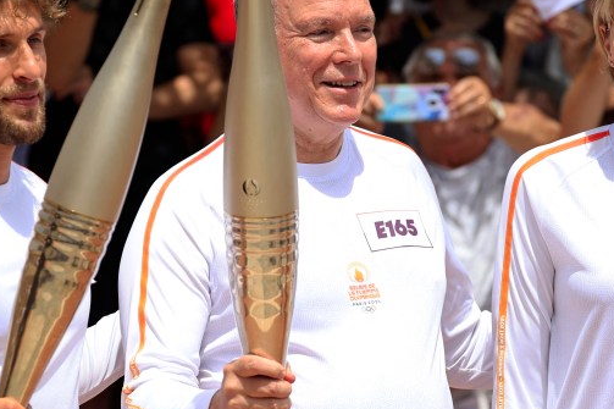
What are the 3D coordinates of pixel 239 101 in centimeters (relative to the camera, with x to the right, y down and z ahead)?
(-11, -16, 550)

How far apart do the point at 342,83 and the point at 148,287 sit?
65 centimetres

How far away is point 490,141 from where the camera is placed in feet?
42.7

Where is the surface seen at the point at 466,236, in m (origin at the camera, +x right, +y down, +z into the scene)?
(0.58, 0.11, 12.61)

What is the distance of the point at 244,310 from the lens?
5.53 m

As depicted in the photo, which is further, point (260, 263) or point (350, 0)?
point (350, 0)

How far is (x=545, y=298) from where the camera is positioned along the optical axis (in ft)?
23.7

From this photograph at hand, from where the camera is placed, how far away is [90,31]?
12.4 m

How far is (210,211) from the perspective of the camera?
24.1 ft

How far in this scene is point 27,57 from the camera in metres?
7.26

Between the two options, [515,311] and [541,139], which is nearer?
[515,311]

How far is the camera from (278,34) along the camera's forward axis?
25.0ft

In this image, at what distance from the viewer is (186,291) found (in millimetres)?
7165

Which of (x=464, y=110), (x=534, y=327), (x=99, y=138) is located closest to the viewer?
(x=99, y=138)

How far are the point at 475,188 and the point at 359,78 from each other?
5.24 metres

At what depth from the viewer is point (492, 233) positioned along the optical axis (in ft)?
41.6

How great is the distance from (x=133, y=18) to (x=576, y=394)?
1901 mm

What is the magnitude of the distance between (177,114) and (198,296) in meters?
5.56

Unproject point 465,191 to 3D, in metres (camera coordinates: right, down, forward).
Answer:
(0.58, -0.05, 12.72)

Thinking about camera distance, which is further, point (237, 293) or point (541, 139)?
point (541, 139)

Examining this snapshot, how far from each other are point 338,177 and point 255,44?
2.13m

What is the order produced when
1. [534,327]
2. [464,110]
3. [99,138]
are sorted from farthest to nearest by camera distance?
[464,110] > [534,327] > [99,138]

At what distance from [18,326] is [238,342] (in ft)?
6.35
